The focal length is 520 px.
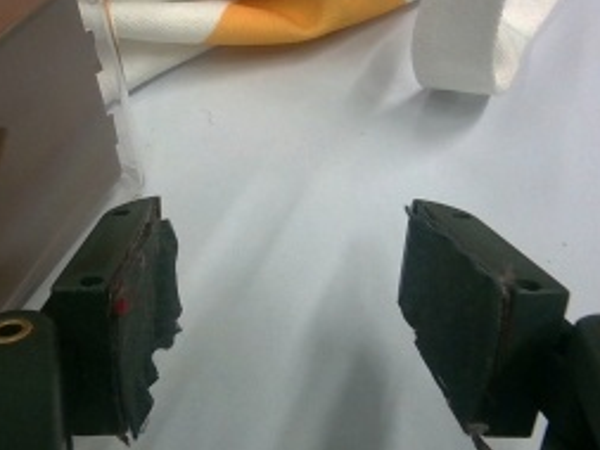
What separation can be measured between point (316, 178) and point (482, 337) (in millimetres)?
82

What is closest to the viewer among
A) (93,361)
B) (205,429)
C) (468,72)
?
(93,361)

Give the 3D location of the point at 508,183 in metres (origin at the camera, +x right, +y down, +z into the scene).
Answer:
(0.059, -0.012, 0.157)

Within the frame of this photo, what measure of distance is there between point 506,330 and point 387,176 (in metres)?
0.085

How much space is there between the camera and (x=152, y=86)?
16.3 cm

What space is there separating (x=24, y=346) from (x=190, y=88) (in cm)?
12.3

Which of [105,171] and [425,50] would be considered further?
[425,50]

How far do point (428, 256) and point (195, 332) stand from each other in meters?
0.057

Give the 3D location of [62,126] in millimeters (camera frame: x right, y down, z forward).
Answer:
(-49, -20, 101)

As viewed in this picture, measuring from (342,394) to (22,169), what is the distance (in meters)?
0.081

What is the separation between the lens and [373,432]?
4.34 inches

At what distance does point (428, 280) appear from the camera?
0.090m

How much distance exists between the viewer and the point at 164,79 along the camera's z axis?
6.53 inches

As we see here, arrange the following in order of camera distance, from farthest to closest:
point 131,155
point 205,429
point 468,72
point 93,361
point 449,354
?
point 468,72 > point 131,155 > point 205,429 > point 449,354 > point 93,361

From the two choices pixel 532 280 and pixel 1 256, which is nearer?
pixel 532 280

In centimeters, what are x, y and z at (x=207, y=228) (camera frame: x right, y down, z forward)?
(-2.5, 0.1, 13.5)

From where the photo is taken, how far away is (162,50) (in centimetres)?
16.1

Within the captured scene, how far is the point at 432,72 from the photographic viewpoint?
0.160 meters

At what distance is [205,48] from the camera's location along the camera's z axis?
169 millimetres

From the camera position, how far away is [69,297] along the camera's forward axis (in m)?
0.063

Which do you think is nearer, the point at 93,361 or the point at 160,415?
the point at 93,361

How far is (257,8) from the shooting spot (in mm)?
161

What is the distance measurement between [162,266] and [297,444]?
0.049 meters
